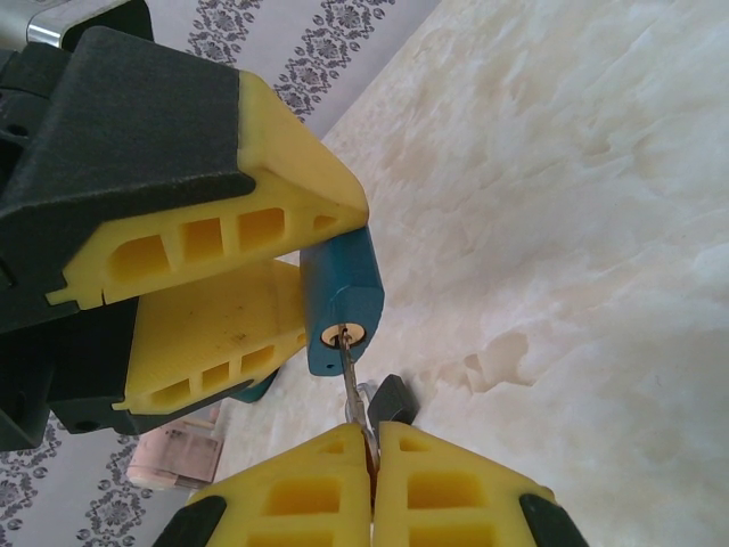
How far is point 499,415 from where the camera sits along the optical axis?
19.4 cm

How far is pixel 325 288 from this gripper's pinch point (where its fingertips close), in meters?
0.035

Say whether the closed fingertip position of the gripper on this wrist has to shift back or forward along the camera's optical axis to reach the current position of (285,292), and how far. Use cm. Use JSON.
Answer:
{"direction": "forward", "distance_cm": 3.7}

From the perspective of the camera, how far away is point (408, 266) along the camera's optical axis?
12.52 inches

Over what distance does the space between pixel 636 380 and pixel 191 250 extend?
146 mm

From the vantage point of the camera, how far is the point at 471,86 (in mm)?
345

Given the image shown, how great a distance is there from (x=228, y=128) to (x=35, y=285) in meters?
0.041

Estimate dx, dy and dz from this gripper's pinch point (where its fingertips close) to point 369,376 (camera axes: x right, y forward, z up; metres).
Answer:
(0.003, 0.211, -0.031)

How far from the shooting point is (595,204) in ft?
0.638

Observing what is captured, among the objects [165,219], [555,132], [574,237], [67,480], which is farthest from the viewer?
[67,480]

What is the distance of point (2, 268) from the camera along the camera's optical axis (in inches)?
2.57

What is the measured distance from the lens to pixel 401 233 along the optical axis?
35.0 cm

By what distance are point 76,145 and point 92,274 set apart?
21 millimetres

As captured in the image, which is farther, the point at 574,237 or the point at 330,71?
the point at 330,71

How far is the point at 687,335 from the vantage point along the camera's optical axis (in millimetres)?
141

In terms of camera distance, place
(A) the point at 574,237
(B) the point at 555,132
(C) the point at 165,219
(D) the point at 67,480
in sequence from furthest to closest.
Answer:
(D) the point at 67,480
(B) the point at 555,132
(A) the point at 574,237
(C) the point at 165,219

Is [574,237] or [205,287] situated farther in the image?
[574,237]

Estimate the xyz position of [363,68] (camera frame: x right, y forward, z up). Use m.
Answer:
(-0.001, 0.618, 0.290)

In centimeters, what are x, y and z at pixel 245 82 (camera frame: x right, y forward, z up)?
(-2.5, 9.2, 4.0)

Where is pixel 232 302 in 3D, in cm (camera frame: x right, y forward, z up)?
(-3.7, 12.5, -0.7)

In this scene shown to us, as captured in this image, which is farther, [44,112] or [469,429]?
[469,429]

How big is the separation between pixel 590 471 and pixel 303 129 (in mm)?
143

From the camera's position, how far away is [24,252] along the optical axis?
65 millimetres

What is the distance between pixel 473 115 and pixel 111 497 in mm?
645

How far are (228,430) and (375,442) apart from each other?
0.521 meters

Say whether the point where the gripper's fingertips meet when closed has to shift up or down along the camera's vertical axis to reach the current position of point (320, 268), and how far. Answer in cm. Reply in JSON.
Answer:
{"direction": "up", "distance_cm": 3.8}

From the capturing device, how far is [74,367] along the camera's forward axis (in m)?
0.108
